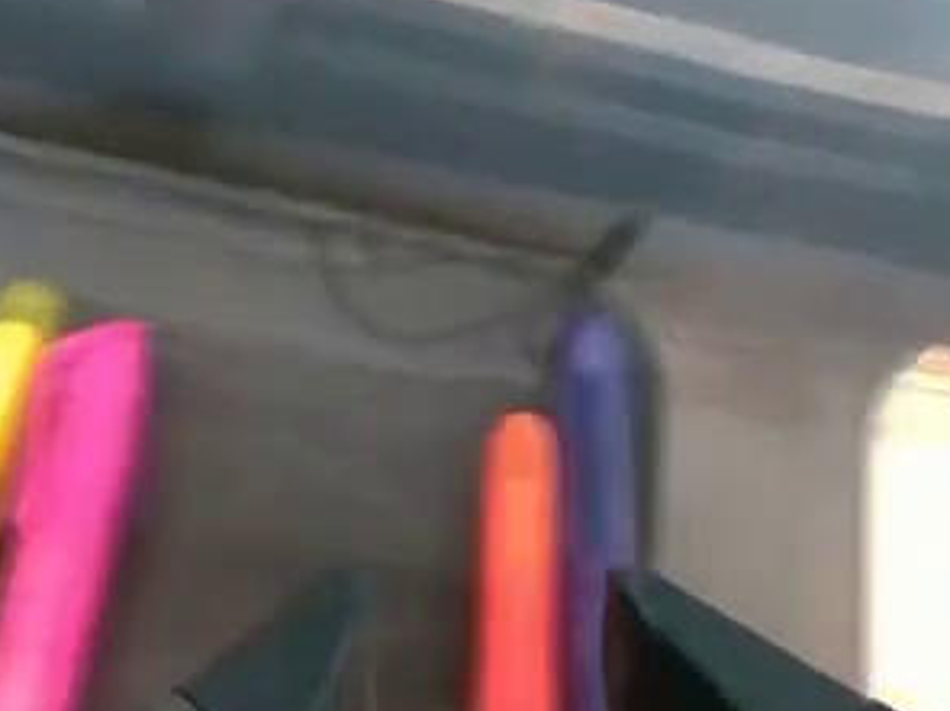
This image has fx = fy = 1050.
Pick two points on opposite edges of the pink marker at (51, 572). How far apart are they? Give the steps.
Actual size ≈ 1.4 cm
Opposite edges: (5, 563), (106, 584)
Apparent size = √((106 − 5)² + (584 − 563)²) = 103 px
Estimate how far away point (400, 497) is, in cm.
17.4
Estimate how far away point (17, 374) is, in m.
0.162
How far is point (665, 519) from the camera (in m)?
0.184
